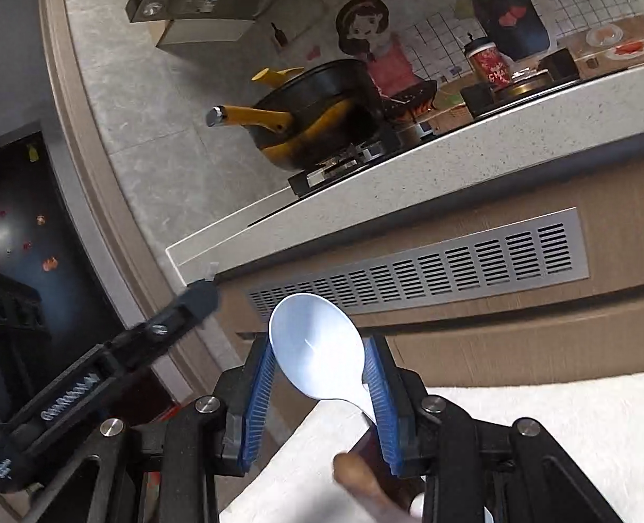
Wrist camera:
Question: The white spoon at <316, 346> is how far from the camera? Write numbers in words.
Answer: fifteen centimetres

Question: When you look at this photo, can you tell me which of the two, the spot at <60, 420> or the spot at <97, 106>, is positioned farther away from the camera that took it?
Answer: the spot at <97, 106>

Question: Can you tell how far the spot at <591, 173> is from the camera? Write numbers in words.
Answer: twenty-two centimetres

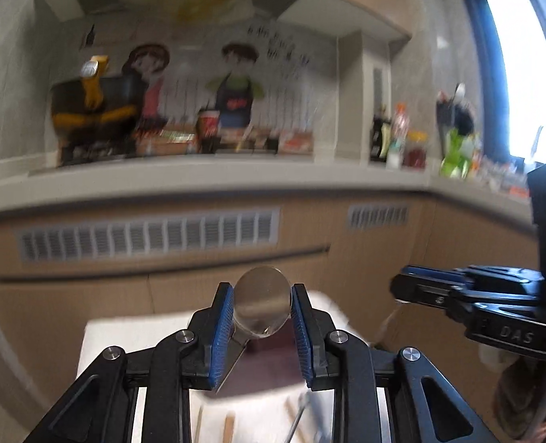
Question: The maroon utensil box at <271, 366> is how far from the camera? Write numbers in words.
Answer: thirty centimetres

Question: When you look at this photo, can you tell me which of the two, the spot at <84, 300> or the spot at <407, 133>, is positioned farther away from the camera that took it?
Answer: the spot at <407, 133>

Question: Can you tell how far the spot at <120, 148> is from the camera? Write numbers in words.
Answer: fifty-six centimetres

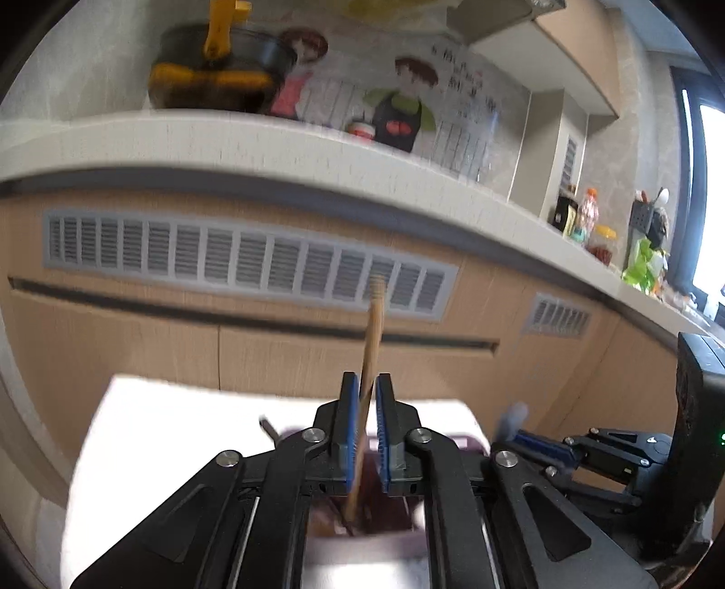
Question: The spot at <178, 263> is how far from the camera? Write numbers in words.
Answer: twenty-six centimetres

Question: When you look at this photo, can you tell me which of the two, the spot at <591, 277> or the spot at <281, 482>, is positioned farther away from the camera that took it?
Answer: the spot at <591, 277>

Question: Can you tell how far the spot at <435, 379> is from the camera? Write numbers in words.
Answer: forty-four centimetres

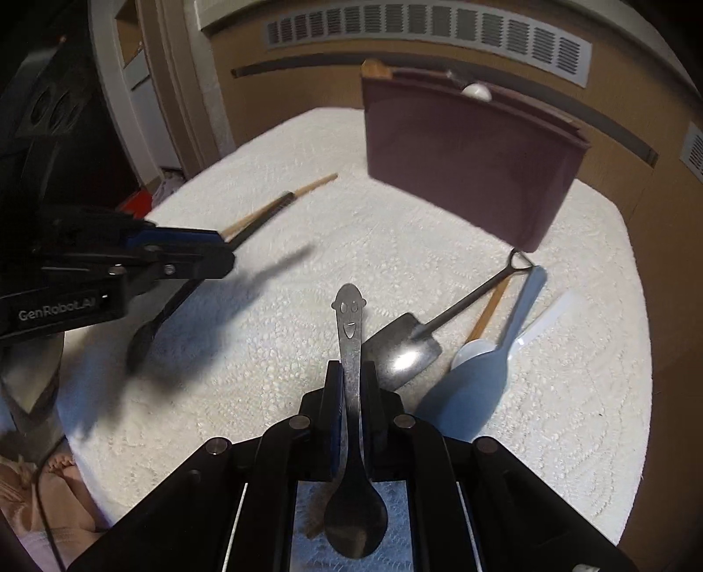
Question: The smiley-face handle at <349, 317> is how far from the camera? Write numbers in words.
Answer: fifteen centimetres

Question: When you look at this photo, can you tell me which of the two, the spot at <297, 455> or the spot at <123, 353>, is positioned farther away from the camera that took it?
Answer: the spot at <123, 353>

Question: Can you tell how far the box at <470, 159> is from the camera? Write numbers in words.
Answer: sixteen centimetres

